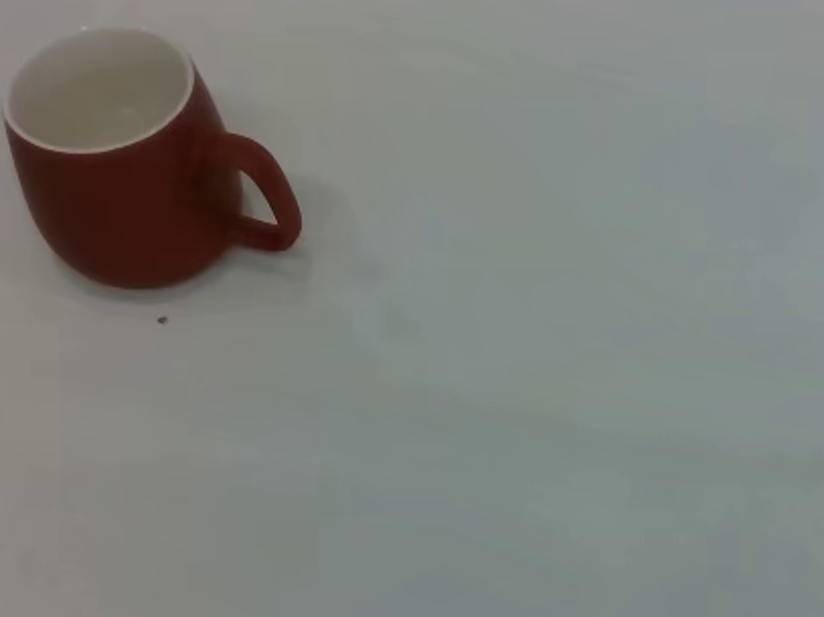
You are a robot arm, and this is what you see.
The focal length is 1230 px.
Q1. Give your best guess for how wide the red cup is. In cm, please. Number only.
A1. 9.0

